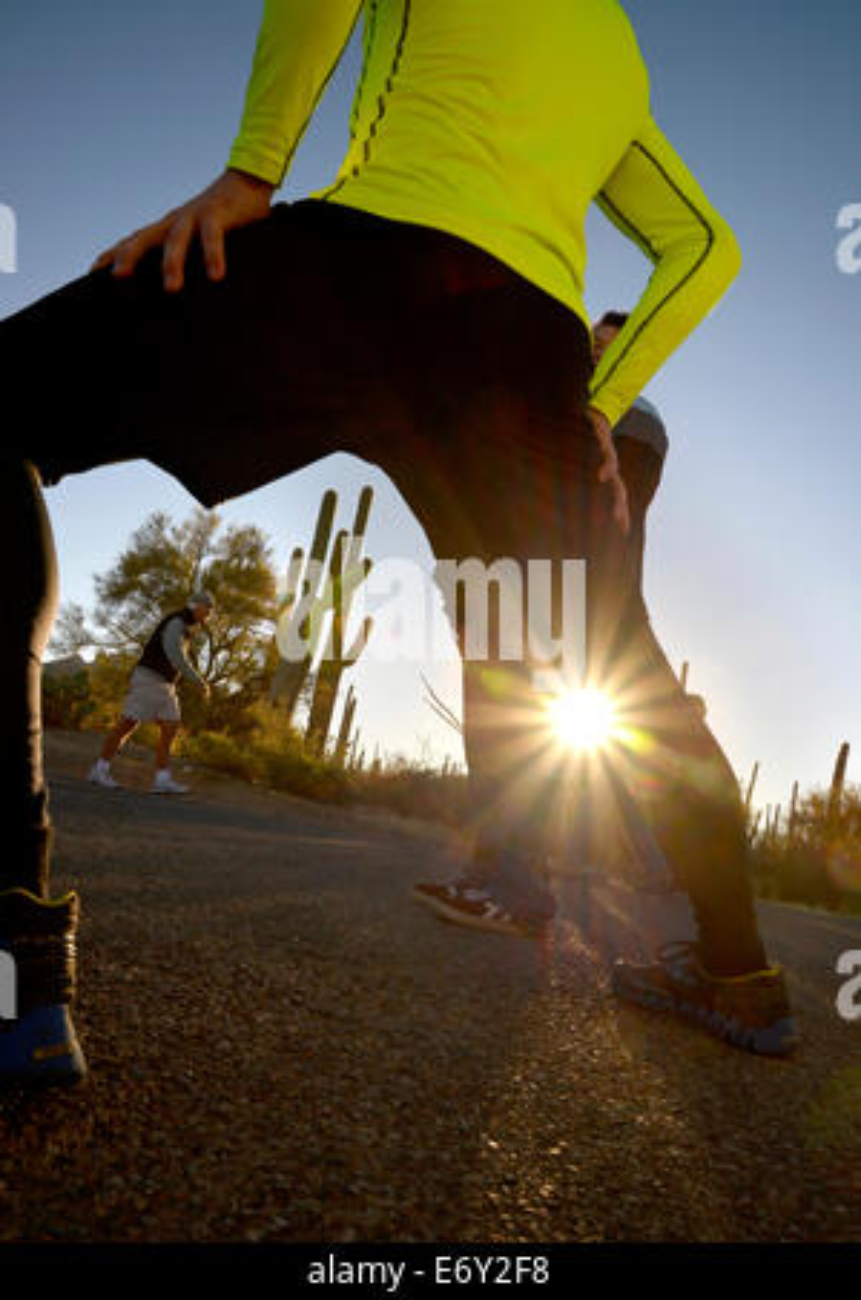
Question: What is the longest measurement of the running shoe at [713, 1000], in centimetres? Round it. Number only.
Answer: 31

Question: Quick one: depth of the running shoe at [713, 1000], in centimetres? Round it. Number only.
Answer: 153

